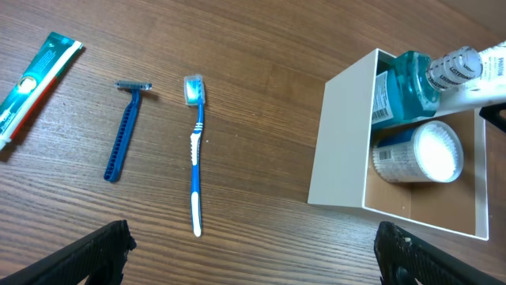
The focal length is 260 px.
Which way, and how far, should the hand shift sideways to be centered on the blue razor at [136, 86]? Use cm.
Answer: It's 12.9 centimetres left.
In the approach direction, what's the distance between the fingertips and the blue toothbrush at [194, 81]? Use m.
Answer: 0.238 metres ahead.
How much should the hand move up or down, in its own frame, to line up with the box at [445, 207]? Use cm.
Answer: The up/down offset of the box at [445, 207] from the tool axis, in the gripper's frame, is 15.7 centimetres down.
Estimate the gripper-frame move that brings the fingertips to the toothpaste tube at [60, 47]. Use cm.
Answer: Move the gripper 20.6 centimetres left, 4.4 centimetres up and 21.8 centimetres forward.
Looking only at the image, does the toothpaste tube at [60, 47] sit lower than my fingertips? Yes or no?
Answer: No.
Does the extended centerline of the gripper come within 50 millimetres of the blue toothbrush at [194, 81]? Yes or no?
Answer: no
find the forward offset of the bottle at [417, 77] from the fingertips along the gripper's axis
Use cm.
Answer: 19.3 centimetres more.
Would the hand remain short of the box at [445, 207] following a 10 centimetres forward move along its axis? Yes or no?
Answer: yes
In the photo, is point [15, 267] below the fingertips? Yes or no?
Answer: Yes.
